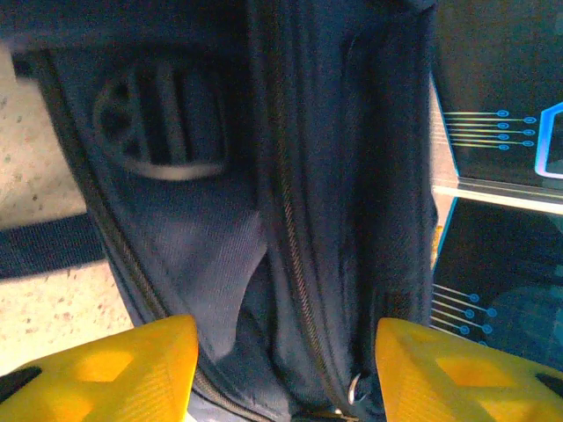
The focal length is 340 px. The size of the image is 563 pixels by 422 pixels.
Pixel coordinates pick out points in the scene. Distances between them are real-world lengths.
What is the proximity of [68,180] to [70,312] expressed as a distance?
2.78 inches

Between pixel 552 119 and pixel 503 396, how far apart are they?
0.661 meters

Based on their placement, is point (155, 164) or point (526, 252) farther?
point (526, 252)

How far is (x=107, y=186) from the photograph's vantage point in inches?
4.54

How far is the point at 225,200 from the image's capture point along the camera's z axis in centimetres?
12.5

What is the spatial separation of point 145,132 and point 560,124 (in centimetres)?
67.9

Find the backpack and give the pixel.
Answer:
(299, 221)

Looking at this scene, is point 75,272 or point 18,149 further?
point 75,272

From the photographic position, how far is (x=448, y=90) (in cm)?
57.8

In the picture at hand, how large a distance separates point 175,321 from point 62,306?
0.130 meters

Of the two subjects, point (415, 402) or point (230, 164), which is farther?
point (230, 164)

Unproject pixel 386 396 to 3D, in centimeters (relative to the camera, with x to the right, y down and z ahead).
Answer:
(2.6, 4.6, 8.5)

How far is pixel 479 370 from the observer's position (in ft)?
0.228

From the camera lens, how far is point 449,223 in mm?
854

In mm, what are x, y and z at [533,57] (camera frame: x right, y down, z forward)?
(341, -207, 459)

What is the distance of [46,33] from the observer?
0.103 metres

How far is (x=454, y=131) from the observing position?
26.77 inches

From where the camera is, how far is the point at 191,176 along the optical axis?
12.1 centimetres
